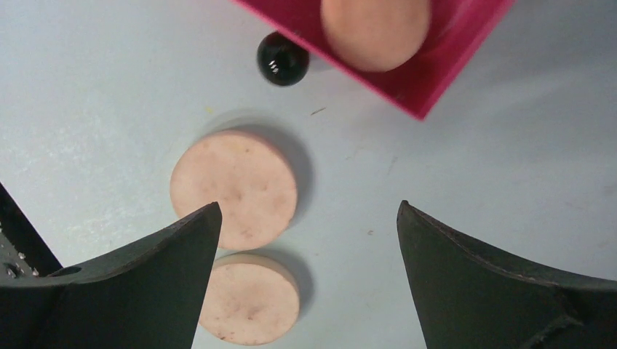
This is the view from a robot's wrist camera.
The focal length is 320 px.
After giving the photo a quarter turn to the left, is the gripper above or below the tan disc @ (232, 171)?

above

If the tan disc switched sides relative to the gripper, would it end up on the camera's left?

no

